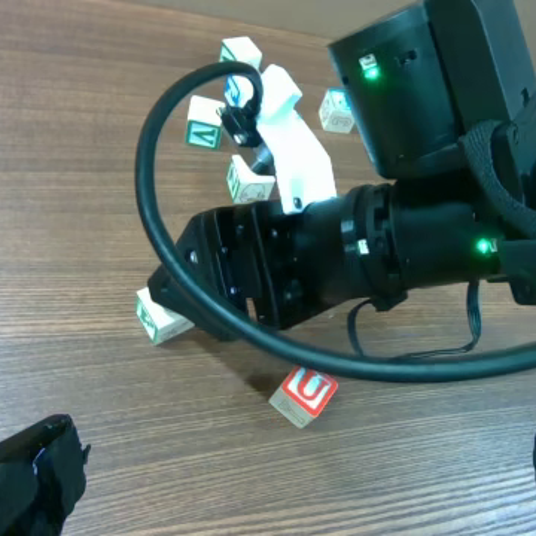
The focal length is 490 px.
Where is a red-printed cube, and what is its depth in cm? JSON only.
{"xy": [305, 395], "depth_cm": 30.9}
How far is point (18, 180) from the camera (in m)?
0.35
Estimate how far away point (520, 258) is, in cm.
17.8
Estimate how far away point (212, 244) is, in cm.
23.5
